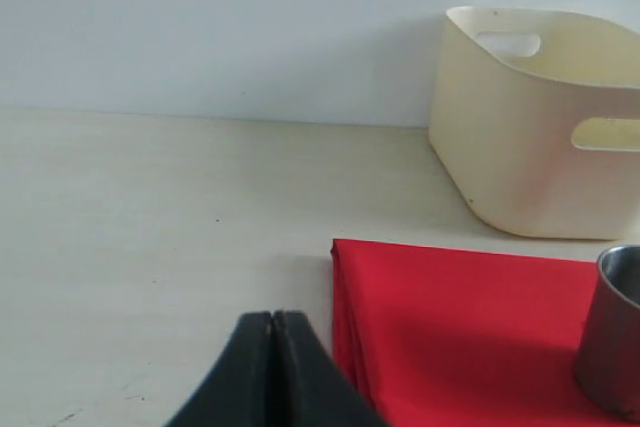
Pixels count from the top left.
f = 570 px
How far above or below the gripper's pointing line does the cup sit in the in-hand camera in mm? -> down: 114
how far do I still have to push forward to be even with the cup
Give it in mm. Number only. -> 156
What is the forward (approach-axis) distance from the jaw tips to the white basket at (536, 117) in mm? Number only. -> 328
How far are the pincers' tips from the red cloth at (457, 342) in mm? Number only. -> 263
how far left or right do the fingers have to go to be in line with the white basket
Give it in mm. -> right: 201
Camera view: the cup left or right of the gripper? -> right
